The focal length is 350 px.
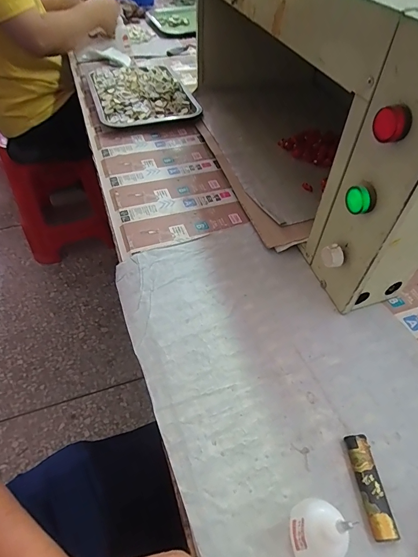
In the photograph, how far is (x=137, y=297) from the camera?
1.427 feet

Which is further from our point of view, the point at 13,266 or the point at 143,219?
the point at 13,266

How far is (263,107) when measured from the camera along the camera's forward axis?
2.306ft

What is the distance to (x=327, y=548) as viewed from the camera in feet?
0.752

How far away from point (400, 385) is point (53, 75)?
1.286 metres

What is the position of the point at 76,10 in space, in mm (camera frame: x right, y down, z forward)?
(-375, -757, 990)

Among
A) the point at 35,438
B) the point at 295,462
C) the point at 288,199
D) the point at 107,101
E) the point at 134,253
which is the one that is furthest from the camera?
the point at 35,438

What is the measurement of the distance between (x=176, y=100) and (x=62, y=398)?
0.914 m

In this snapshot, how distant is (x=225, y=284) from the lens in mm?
449

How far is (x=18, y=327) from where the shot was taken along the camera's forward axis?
4.091ft

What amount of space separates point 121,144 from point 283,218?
351mm

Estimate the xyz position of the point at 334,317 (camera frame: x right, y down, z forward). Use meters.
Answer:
(0.153, 0.048, 0.421)

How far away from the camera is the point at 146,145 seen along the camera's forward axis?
25.95 inches

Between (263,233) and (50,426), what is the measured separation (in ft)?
2.979

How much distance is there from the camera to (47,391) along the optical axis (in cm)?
109.6

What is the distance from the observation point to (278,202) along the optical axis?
52.9cm

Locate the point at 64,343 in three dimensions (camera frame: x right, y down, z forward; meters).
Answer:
(-0.503, 0.225, 1.199)

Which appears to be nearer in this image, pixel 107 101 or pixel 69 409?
pixel 107 101

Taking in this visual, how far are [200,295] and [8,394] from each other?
3.201 feet

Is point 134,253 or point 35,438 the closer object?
point 134,253

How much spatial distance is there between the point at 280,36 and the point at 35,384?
1.146m

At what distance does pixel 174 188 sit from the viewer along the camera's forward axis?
0.579 metres

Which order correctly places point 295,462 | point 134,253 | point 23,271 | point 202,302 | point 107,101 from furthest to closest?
point 23,271
point 107,101
point 134,253
point 202,302
point 295,462
